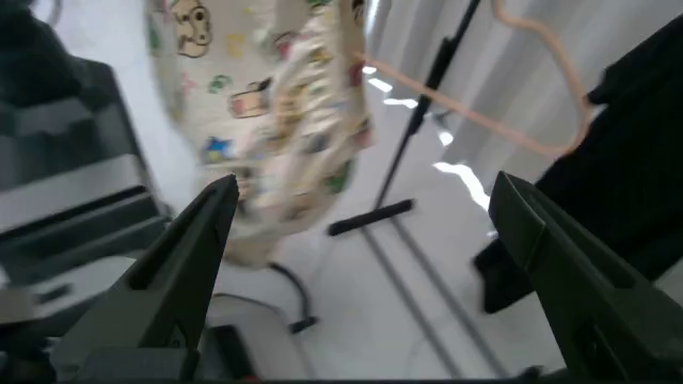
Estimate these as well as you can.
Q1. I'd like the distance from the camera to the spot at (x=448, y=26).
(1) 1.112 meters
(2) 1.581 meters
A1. (2) 1.581 meters

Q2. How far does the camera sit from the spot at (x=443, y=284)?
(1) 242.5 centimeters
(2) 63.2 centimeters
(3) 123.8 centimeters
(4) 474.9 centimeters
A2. (3) 123.8 centimeters

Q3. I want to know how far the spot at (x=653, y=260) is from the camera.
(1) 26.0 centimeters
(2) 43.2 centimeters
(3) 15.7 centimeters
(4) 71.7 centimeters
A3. (2) 43.2 centimeters

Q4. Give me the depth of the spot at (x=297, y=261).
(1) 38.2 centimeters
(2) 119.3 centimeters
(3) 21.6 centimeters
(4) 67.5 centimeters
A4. (2) 119.3 centimeters

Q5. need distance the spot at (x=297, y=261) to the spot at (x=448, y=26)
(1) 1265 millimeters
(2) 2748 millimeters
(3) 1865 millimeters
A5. (1) 1265 millimeters

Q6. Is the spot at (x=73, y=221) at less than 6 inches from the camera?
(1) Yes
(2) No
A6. (2) No

